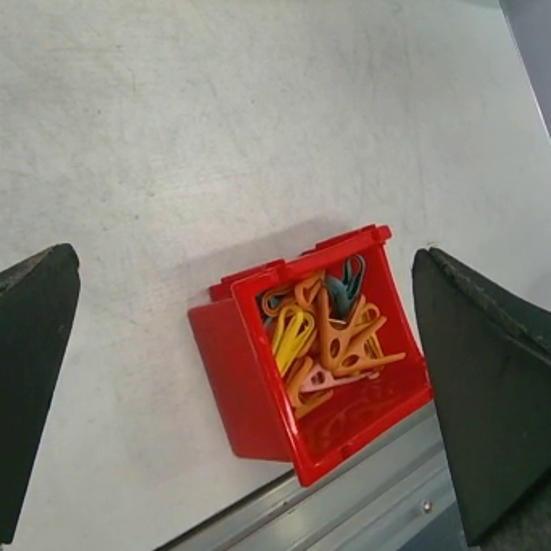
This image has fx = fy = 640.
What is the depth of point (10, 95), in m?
0.39
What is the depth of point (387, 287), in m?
0.48
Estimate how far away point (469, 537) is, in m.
0.11
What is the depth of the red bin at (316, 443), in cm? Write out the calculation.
Physical size ≈ 11.9 cm
Edges: (284, 261), (349, 455)
Size in the image = √((349 − 284)² + (455 − 261)²) = 205 px
Distance from the camera = focal length × physical size / size in the image = 640 × 11.9 / 205 = 37.2 cm
